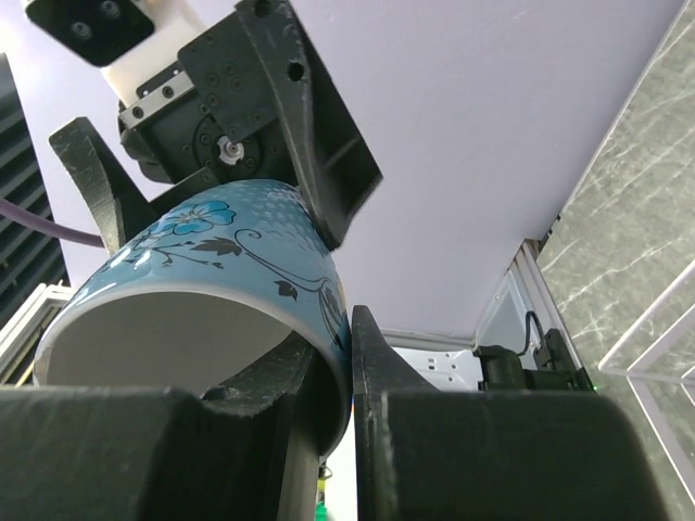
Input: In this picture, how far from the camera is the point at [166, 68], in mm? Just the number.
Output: 218
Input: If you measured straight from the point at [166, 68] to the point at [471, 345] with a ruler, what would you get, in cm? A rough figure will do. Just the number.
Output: 87
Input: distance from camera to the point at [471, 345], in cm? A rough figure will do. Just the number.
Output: 96
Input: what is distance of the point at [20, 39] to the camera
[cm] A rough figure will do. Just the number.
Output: 58
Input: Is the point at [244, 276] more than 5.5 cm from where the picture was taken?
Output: Yes
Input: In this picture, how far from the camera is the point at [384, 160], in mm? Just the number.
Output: 690
